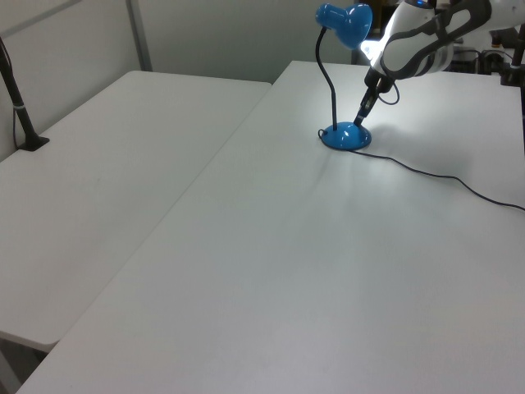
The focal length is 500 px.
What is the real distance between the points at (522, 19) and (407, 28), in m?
0.262
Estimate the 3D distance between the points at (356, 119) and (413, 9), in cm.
33.9
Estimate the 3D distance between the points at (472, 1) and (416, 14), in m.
0.185
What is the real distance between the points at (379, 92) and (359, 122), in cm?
12.1
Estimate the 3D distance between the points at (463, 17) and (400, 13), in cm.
20.5
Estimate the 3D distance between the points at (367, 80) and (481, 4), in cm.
37.3
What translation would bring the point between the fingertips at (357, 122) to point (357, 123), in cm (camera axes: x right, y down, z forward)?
-0.2, 0.4, -1.3
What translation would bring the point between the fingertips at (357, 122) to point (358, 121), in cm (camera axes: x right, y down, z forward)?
0.1, 0.0, -1.8
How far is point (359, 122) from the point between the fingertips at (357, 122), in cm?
1.9
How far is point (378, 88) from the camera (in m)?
1.288
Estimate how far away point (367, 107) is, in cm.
130.6
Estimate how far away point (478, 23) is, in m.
0.976
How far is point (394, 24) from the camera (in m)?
1.179
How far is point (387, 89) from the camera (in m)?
1.295
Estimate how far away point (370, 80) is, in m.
1.288
